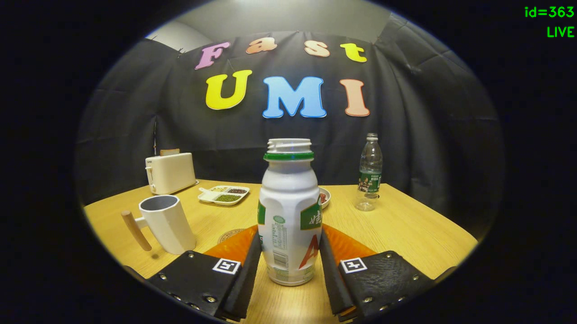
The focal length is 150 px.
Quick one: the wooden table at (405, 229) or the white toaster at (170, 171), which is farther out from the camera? white toaster
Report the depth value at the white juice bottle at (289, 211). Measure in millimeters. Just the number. 96
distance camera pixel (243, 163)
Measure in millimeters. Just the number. 745
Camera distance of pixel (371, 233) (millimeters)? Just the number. 234
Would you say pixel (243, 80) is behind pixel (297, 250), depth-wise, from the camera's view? Yes
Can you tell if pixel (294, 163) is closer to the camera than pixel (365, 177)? Yes
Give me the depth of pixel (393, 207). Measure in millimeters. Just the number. 336
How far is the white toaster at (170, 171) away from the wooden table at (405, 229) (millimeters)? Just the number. 738
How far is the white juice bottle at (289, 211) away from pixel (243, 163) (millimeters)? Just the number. 697
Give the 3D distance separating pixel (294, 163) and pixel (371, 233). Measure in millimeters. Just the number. 258
